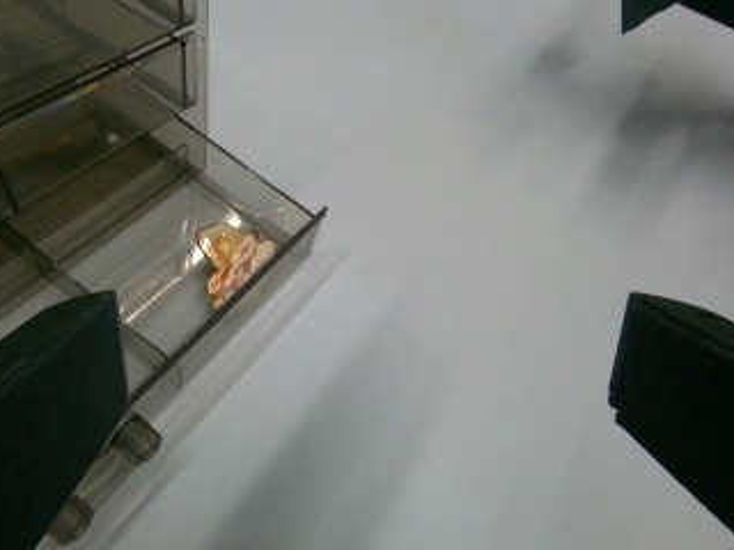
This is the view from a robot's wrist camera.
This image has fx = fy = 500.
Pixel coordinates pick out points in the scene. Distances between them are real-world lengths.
pixel <579, 205> to pixel <414, 26> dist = 0.167 m
nearer to lens (pixel <579, 205> / pixel <106, 154>) = Pixel <106, 154>
pixel <448, 459> depth from viewpoint = 0.180 m
distant one of pixel <691, 328>, pixel <414, 26> = Pixel <414, 26>
Euclidean pixel <691, 328>–pixel <668, 321> = 0.003 m
far object pixel <668, 321> vs pixel <565, 436> = Pixel <565, 436>
